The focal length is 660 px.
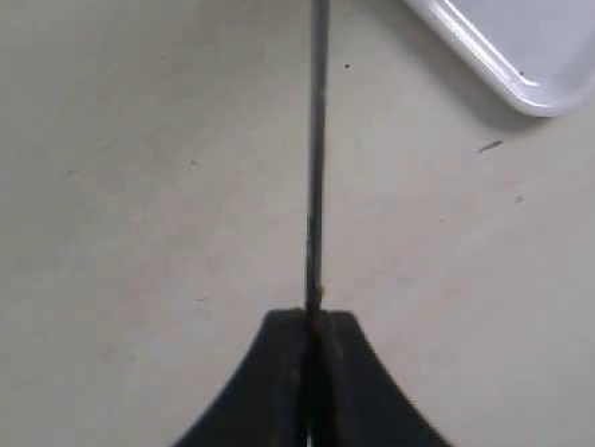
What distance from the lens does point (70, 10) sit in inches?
11.22

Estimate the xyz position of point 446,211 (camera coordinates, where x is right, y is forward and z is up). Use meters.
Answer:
(0.075, 0.330, 0.006)

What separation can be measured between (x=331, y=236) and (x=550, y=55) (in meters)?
0.144

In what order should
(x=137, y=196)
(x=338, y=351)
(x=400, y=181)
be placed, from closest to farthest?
(x=338, y=351) → (x=137, y=196) → (x=400, y=181)

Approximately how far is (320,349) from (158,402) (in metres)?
0.231

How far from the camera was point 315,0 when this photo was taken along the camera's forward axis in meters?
0.304

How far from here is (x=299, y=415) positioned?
9.4cm

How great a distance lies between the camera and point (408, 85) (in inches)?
12.54

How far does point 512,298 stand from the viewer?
0.344m

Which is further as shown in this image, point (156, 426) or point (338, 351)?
point (156, 426)

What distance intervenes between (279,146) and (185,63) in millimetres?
57

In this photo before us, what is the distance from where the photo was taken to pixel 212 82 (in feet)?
0.984

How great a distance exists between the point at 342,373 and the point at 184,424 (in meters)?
0.242

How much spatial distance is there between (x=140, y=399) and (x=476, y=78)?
22.2 cm

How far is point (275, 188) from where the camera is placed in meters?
0.312

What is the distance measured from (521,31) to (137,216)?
0.208 metres

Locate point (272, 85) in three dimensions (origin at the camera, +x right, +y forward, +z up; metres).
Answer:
(-0.012, 0.306, 0.065)

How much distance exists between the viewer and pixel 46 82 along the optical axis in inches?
11.29

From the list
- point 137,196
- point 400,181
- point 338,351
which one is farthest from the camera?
point 400,181

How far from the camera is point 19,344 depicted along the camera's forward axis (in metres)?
0.298

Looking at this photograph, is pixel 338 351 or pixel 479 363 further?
pixel 479 363

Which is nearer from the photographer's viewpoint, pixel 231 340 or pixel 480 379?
pixel 231 340

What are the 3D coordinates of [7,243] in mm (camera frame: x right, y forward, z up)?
(-126, 292, -8)
